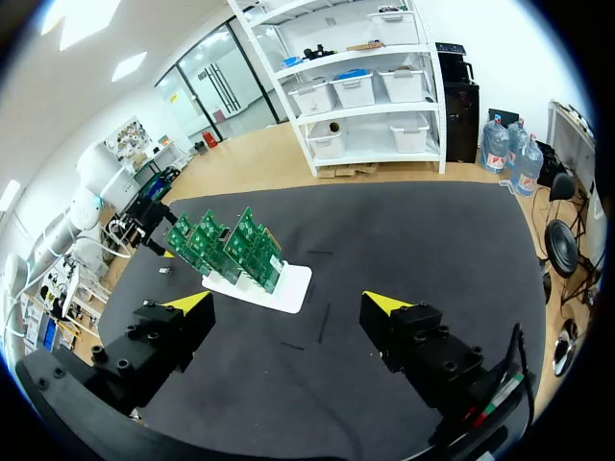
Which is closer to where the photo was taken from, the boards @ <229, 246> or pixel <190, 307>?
Pixel <190, 307>

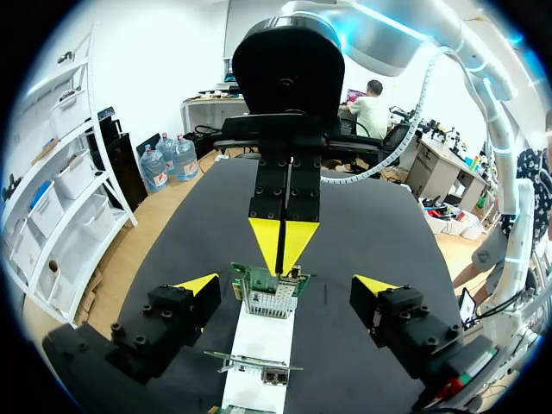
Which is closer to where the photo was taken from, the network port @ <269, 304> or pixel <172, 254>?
The network port @ <269, 304>

